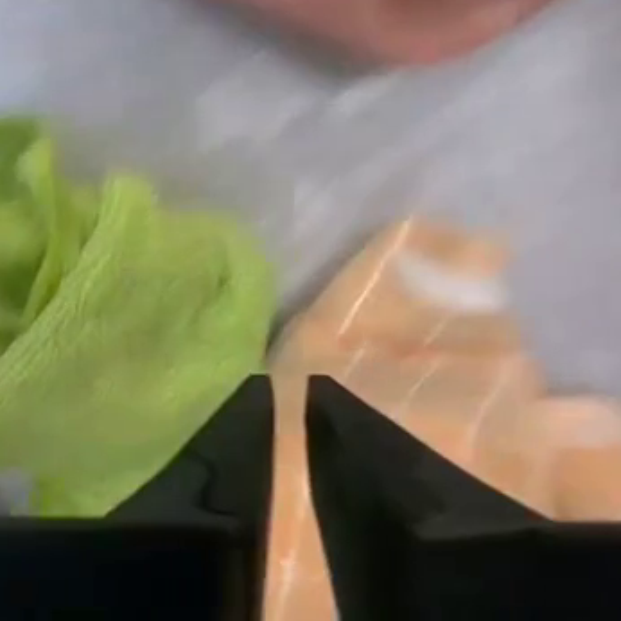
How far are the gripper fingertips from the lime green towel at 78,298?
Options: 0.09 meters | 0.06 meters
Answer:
0.09 meters
